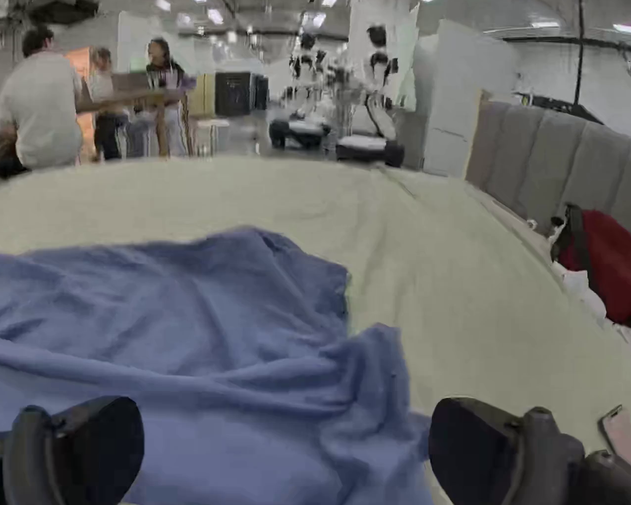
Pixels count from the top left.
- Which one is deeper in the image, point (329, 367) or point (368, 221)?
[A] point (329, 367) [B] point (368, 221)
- [B] point (368, 221)
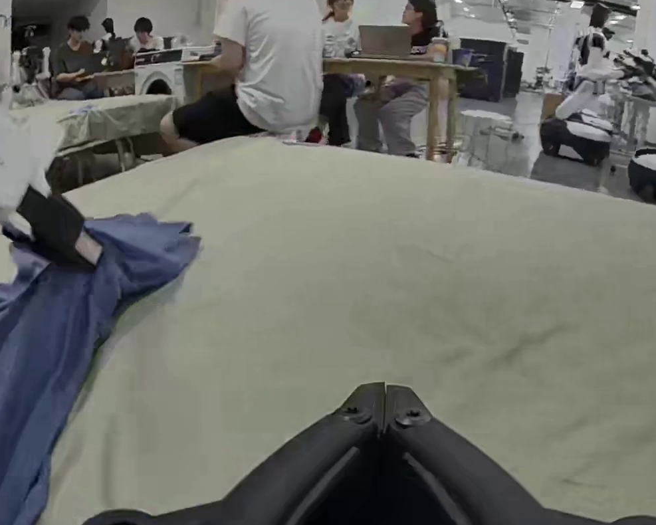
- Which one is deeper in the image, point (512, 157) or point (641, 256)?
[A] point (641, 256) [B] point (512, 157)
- [B] point (512, 157)
